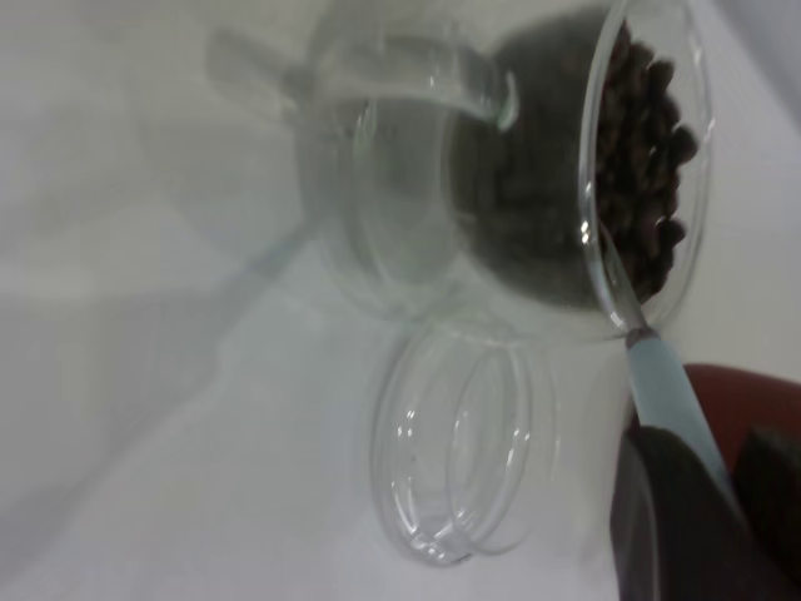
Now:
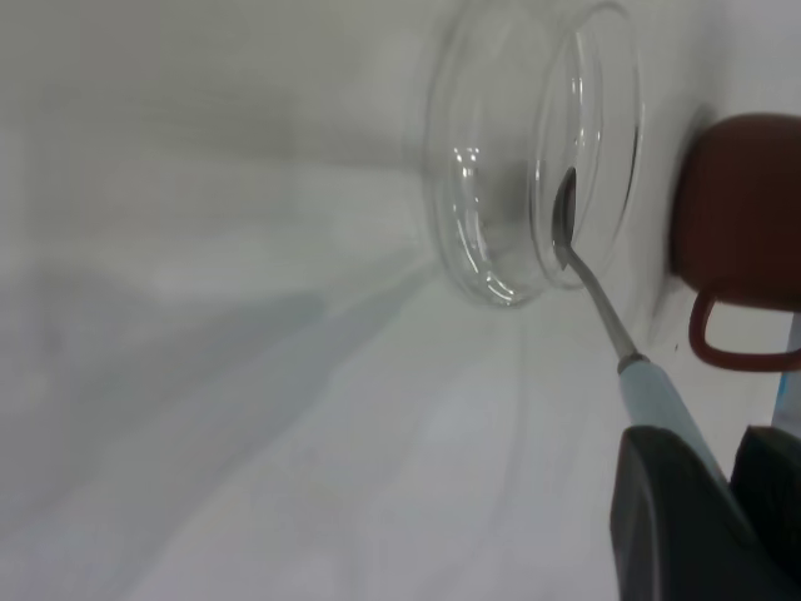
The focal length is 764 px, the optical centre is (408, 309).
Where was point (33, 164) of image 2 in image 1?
[76, 512]
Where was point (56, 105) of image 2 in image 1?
[96, 472]
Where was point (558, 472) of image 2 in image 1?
out of view
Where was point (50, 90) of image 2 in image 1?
[93, 464]
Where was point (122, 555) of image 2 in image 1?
out of view
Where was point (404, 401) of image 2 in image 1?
out of view
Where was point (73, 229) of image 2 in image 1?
[98, 550]
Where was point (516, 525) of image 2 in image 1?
out of view
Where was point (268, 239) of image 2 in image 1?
[239, 533]
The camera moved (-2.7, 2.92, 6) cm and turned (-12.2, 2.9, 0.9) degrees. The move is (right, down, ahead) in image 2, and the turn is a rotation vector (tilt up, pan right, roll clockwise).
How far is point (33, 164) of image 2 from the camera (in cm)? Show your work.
Same point in image 1: (76, 512)
Lens distortion: small
Corrected for the turn = (76, 512) rotated by (12.2, -2.9, -0.9) degrees = (43, 353)
Disparity in y = 353 - 164 = 189 px
Pixels from centre = 353 - 309 = 44 px
Depth = (focal length × move down - pixels from centre × move ahead) / disparity = (764 × 2.92 - 44 × 6) / 189 = (2230.88 - 264) / 189 = 1966.88 / 189 = 10.4 cm
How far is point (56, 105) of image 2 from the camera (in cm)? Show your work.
Same point in image 1: (96, 472)
Lens distortion: small
Corrected for the turn = (96, 472) rotated by (12.2, -2.9, -0.9) degrees = (59, 314)
Disparity in y = 314 - 105 = 209 px
Pixels from centre = 314 - 309 = 5 px
Depth = (focal length × move down - pixels from centre × move ahead) / disparity = (764 × 2.92 - 5 × 6) / 209 = (2230.88 - 30) / 209 = 2200.88 / 209 = 10.5 cm
